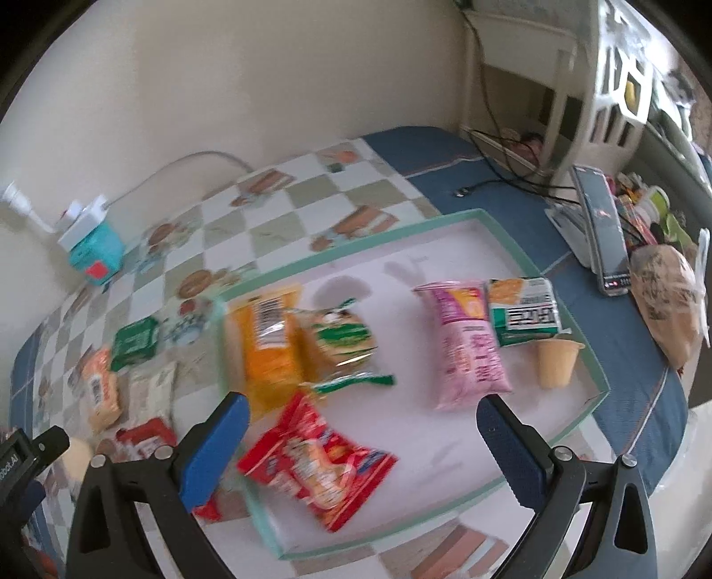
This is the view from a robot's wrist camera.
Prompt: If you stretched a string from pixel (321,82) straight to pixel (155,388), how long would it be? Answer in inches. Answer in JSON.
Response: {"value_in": 19.1}

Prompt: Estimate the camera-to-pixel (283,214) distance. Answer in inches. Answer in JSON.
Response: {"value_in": 12.9}

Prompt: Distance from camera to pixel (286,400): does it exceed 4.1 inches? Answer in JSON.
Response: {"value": true}

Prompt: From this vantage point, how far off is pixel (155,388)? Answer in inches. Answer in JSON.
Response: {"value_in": 8.0}

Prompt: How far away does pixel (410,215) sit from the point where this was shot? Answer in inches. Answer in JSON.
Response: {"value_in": 12.1}

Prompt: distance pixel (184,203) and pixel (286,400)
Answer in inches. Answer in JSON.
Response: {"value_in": 16.0}

